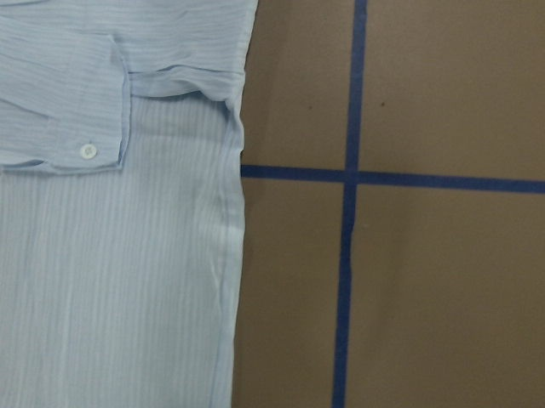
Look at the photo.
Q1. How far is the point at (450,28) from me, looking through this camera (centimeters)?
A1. Approximately 29.6 centimeters.

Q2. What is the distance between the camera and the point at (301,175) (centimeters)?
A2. I'd estimate 29.8 centimeters.

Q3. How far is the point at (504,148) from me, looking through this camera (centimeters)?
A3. 29.0 centimeters or so.

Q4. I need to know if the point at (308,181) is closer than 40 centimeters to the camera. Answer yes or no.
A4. yes

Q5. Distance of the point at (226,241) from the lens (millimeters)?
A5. 295 millimeters from the camera.

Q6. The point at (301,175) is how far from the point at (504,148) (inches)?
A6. Roughly 5.9 inches in a straight line.

